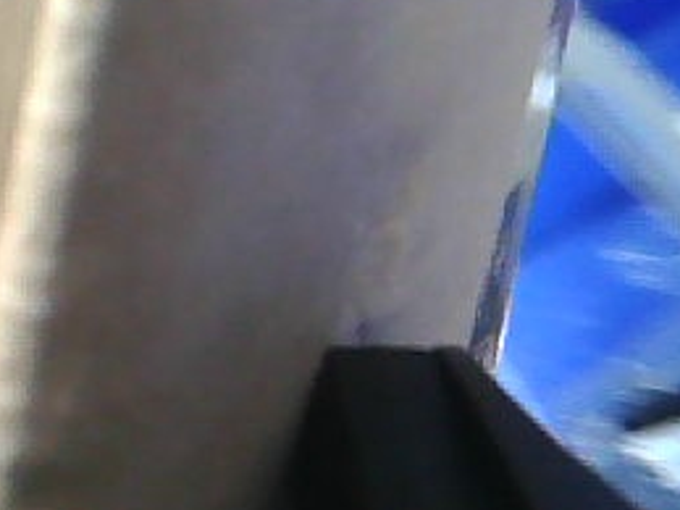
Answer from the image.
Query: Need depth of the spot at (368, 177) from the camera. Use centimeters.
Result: Depth: 10.9 centimeters.
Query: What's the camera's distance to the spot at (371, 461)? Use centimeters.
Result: Depth: 9.3 centimeters.
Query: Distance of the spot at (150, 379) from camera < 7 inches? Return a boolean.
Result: True
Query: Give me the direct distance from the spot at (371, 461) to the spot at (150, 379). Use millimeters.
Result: About 23 millimeters, straight-line.
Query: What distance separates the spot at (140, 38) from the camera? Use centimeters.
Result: Its depth is about 6.6 centimeters.
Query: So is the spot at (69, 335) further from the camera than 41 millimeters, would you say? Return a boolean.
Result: True
